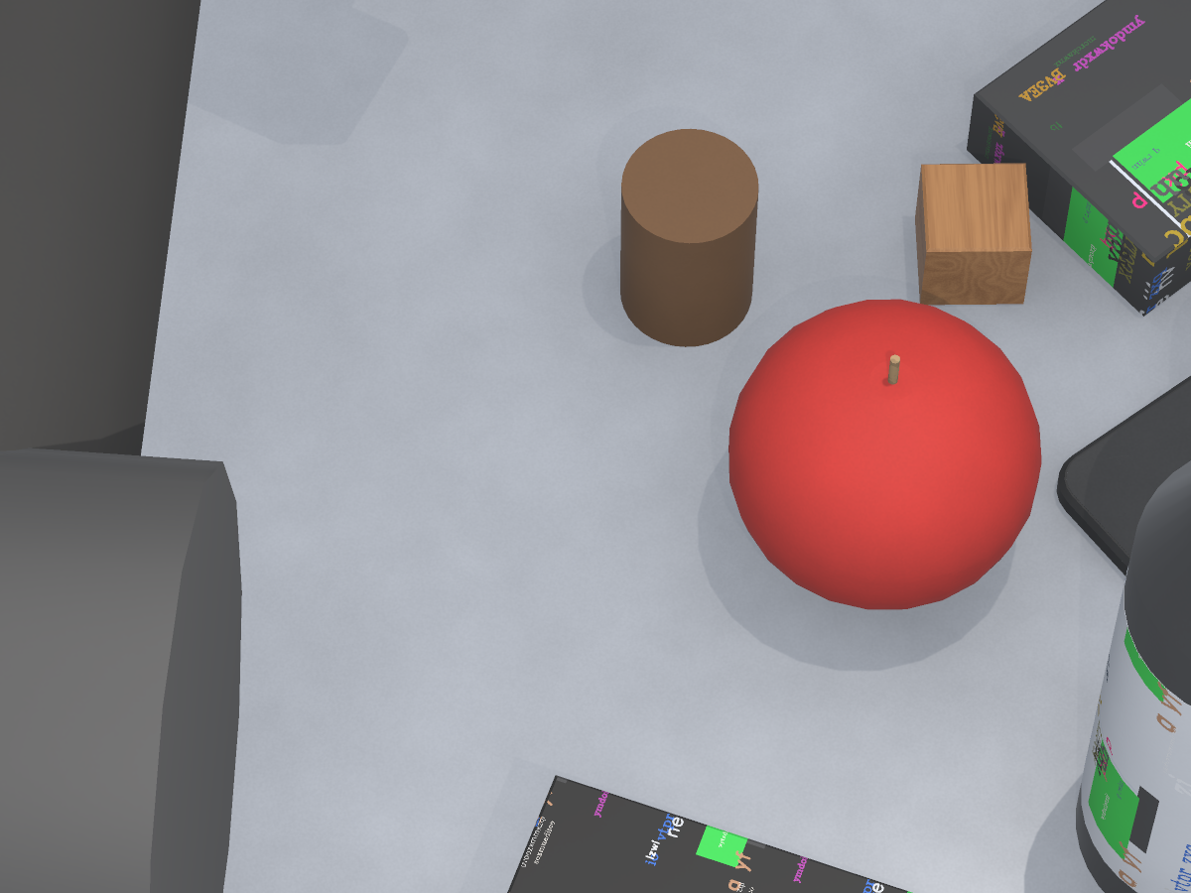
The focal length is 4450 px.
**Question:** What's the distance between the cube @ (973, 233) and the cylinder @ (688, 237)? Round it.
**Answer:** Looks like 8 centimetres.

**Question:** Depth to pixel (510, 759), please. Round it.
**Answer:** Approximately 115 centimetres.

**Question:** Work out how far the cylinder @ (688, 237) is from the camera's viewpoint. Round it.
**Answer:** The camera is 117 centimetres from the cylinder @ (688, 237).

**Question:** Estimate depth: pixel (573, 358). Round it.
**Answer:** The camera is 121 centimetres from pixel (573, 358).

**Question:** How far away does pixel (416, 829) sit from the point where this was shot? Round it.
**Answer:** Close to 114 centimetres.

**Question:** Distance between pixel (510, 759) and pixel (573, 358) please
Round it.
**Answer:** Estimated: 12 centimetres.

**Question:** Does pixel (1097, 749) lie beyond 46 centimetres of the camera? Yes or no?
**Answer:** Yes.

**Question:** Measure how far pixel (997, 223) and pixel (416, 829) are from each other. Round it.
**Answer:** roughly 23 centimetres

